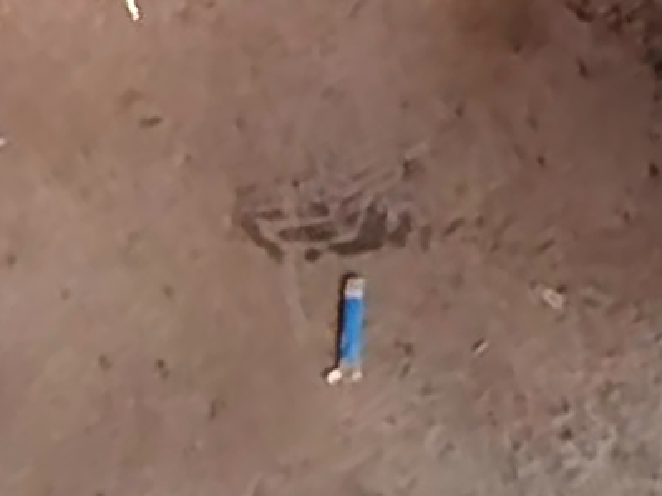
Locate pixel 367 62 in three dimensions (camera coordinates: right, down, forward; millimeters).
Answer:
(16, -83, 584)

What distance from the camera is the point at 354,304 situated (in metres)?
0.534

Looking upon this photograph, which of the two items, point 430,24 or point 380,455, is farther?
point 430,24

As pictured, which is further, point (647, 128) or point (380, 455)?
point (647, 128)

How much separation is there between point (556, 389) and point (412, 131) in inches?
5.12

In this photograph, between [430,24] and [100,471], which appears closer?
[100,471]

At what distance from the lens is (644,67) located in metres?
0.576

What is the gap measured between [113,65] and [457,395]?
8.57 inches

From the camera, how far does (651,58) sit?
1.894ft

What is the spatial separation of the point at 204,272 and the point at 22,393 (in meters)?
0.089

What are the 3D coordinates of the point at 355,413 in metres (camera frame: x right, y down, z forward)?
(0.010, 0.066, 0.514)

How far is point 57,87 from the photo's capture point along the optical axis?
23.10 inches

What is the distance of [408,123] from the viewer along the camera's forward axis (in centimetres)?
57.1

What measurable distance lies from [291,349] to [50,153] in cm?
14.2

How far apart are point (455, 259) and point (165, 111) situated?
0.146 m

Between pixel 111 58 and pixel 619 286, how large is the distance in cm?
24.6

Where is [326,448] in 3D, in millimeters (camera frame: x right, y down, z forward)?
(-2, 78, 508)

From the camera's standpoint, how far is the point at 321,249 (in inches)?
21.46

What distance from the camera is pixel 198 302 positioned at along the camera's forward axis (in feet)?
1.763

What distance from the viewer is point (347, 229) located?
54.9cm

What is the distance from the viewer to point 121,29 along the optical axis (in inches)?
23.58
